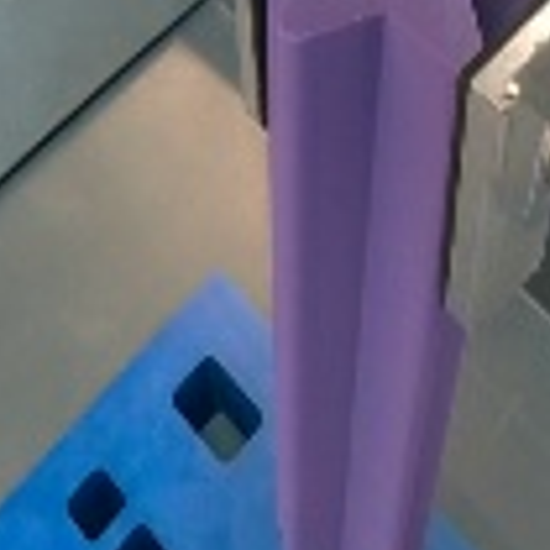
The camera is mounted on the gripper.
> Where along the depth axis is the point at (233, 138), counting from the camera?
Roughly 559 mm.
> Please report the distance between the lens and the point at (123, 322).
It's roughly 503 mm from the lens.
> If I'm looking through this camera, how far away is the point at (107, 348)?
Maybe 496 mm.
> how far away is the point at (500, 390) from the camera in this shot
The point at (500, 390) sits about 468 mm away.
> how far behind the point at (332, 154), depth-wise, is the point at (96, 484)?
by 288 mm
